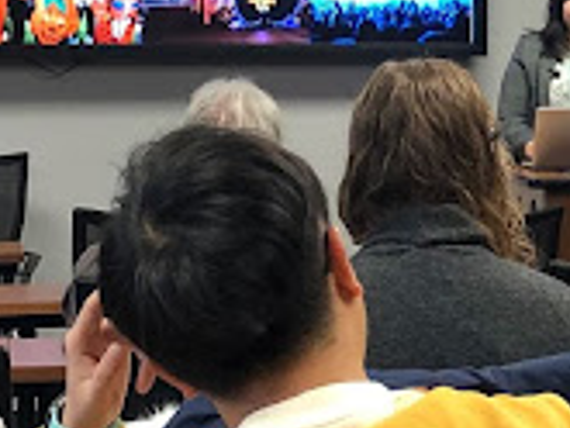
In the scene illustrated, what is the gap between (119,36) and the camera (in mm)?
8367

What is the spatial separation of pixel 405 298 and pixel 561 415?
1.14 metres

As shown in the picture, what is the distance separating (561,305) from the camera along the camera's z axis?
3.00 m

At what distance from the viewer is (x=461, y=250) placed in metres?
3.08

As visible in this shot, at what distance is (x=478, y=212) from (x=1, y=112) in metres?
5.49

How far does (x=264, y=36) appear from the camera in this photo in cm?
840

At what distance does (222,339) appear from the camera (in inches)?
70.9

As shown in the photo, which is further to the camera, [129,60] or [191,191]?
[129,60]

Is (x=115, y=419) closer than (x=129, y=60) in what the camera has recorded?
Yes

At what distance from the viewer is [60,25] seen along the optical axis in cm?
834

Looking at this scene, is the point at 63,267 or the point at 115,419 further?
the point at 63,267

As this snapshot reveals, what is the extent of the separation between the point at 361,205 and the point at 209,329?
1.43 m

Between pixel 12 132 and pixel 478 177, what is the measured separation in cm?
549

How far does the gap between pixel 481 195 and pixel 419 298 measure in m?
0.32

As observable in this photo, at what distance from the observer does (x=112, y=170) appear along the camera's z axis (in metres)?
8.69

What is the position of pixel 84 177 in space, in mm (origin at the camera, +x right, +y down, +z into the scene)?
(-783, -142, 8664)

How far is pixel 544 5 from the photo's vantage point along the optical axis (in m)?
8.73

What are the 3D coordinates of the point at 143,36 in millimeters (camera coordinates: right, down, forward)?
(-534, -673, 8371)

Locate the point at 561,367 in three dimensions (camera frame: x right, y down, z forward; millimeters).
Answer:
(300, 167, 2379)

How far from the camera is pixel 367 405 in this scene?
1.80 meters

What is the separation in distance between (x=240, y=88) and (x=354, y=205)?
1.44 m
